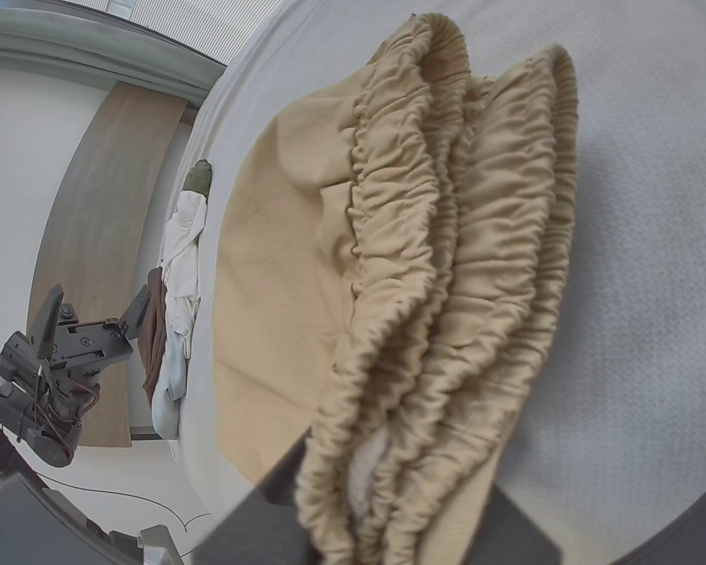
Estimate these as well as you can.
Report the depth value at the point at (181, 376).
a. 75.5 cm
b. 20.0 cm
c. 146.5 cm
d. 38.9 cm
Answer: d
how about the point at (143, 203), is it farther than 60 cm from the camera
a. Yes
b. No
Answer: a
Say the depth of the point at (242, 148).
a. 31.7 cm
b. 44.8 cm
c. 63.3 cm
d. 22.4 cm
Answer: a
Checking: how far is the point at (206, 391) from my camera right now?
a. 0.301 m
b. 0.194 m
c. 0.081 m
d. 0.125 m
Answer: a
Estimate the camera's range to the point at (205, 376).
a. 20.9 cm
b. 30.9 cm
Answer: b
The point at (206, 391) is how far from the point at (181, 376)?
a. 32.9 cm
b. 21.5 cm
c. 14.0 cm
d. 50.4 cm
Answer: c
